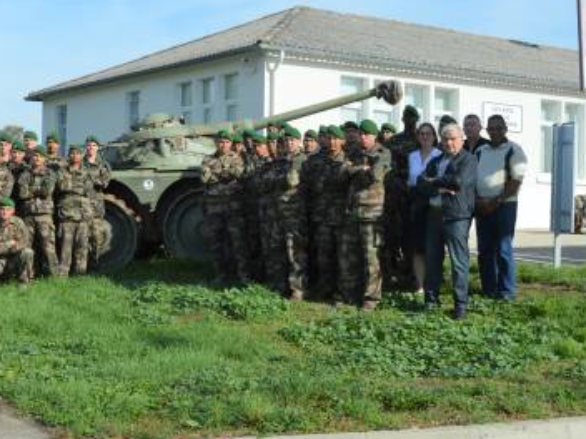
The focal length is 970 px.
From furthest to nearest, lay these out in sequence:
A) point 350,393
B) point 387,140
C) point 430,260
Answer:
point 387,140 > point 430,260 > point 350,393

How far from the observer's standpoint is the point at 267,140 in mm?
11261

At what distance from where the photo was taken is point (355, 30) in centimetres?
2649

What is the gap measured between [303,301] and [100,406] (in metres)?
4.28

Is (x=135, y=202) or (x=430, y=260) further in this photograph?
(x=135, y=202)

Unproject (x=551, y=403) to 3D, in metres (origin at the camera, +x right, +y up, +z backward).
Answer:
(1.60, -1.14, -6.19)

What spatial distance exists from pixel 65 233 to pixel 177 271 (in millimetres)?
1505

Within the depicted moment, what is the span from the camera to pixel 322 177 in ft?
32.3

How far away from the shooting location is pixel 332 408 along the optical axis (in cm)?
581

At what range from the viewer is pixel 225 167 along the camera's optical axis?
10.9m

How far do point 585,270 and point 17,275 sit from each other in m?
6.46

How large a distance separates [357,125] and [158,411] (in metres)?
4.77

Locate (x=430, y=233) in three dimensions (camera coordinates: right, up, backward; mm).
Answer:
(1275, -129, -9145)

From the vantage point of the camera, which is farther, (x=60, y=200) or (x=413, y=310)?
(x=60, y=200)

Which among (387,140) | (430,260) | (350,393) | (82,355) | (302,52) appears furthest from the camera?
(302,52)

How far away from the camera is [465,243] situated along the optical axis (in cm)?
882

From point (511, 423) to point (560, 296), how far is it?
14.0 feet

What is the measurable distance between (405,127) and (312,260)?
1788mm

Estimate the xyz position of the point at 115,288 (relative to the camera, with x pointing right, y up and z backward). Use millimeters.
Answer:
(-1907, -745, -10343)

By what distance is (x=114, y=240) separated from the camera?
482 inches

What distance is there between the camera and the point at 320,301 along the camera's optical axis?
9862 millimetres

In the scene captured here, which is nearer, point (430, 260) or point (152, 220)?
point (430, 260)

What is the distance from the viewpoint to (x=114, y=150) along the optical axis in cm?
1376
